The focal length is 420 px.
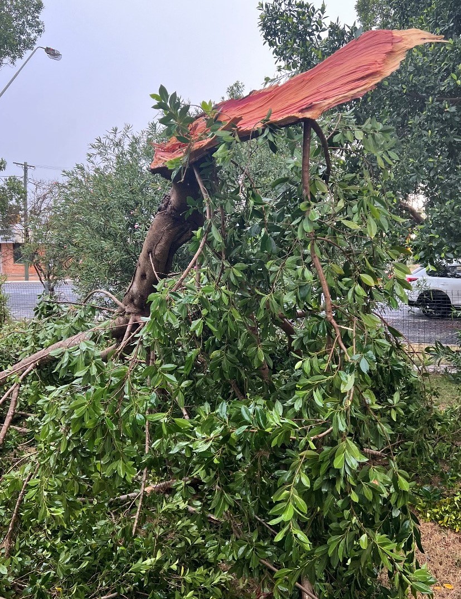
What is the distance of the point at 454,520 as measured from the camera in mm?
2684

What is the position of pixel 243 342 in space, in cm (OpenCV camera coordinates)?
(5, 14, 140)

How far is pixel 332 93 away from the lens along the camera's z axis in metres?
1.31

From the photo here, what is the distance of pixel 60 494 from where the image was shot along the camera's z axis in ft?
4.05

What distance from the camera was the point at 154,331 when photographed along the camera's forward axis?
1176mm

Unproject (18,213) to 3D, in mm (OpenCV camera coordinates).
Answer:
(-6126, -2484, 11992)

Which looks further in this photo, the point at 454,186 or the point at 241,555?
the point at 454,186

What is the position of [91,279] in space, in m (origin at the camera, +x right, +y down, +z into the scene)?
(-1.47, -0.22, 4.40)

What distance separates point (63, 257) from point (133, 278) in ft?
13.1

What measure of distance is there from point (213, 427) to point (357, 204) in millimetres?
805

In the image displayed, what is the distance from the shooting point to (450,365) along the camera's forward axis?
3.94 m

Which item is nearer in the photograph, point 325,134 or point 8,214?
point 325,134

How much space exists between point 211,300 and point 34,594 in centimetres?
138

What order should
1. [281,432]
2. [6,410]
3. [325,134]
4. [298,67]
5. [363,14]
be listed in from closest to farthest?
[281,432]
[325,134]
[6,410]
[298,67]
[363,14]

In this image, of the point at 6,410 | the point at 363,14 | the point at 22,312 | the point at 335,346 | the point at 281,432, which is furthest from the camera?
the point at 22,312

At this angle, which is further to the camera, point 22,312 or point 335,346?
point 22,312

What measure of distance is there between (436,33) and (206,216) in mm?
2956

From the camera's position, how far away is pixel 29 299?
1238 centimetres

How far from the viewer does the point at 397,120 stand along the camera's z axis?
10.7 ft

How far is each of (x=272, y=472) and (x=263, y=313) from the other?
1.77 ft

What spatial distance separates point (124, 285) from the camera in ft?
14.6

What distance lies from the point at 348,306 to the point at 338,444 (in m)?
0.53

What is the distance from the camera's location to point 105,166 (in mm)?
4695
